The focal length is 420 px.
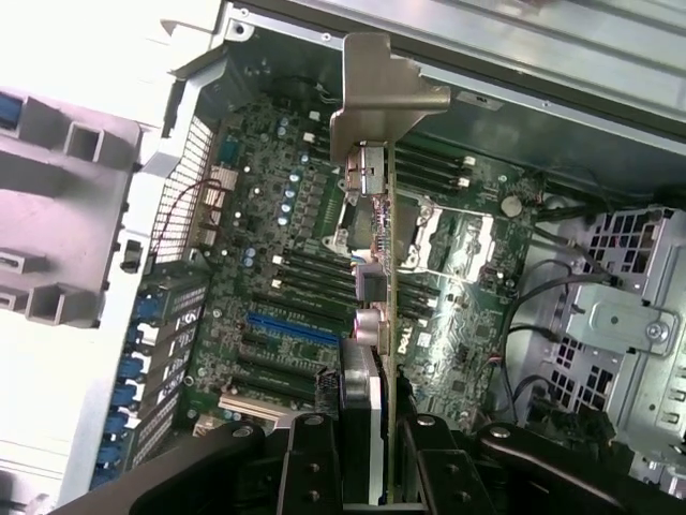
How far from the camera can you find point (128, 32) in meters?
0.403

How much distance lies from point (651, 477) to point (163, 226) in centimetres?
40.3

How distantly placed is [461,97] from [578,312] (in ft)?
0.622

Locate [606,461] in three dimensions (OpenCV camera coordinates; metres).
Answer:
(0.211, 0.159, 0.333)

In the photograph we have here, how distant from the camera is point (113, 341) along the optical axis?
248 millimetres

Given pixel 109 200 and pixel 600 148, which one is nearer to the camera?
pixel 600 148

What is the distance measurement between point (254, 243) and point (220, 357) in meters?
0.114

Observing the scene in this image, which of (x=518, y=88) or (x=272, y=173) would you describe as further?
(x=272, y=173)

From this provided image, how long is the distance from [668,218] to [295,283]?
316 millimetres

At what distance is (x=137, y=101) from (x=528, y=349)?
1.506 feet

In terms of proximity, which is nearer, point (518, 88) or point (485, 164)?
point (518, 88)

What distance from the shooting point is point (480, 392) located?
41.2cm

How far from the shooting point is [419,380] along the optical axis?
1.340 feet

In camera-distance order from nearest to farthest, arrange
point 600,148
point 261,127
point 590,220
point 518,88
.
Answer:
point 518,88 < point 600,148 < point 261,127 < point 590,220

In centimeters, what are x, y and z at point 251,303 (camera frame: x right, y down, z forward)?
(-8.6, 3.8, 39.9)

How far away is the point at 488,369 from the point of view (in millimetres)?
411

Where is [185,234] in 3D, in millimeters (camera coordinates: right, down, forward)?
(-130, -23, 351)

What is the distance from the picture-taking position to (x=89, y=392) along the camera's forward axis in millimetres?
249

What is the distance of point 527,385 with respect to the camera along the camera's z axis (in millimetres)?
392

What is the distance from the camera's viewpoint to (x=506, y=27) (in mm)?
416

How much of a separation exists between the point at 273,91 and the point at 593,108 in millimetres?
257

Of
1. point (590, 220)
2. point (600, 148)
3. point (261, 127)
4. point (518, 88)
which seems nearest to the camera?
point (518, 88)

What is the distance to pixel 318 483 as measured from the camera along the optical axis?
7.9cm
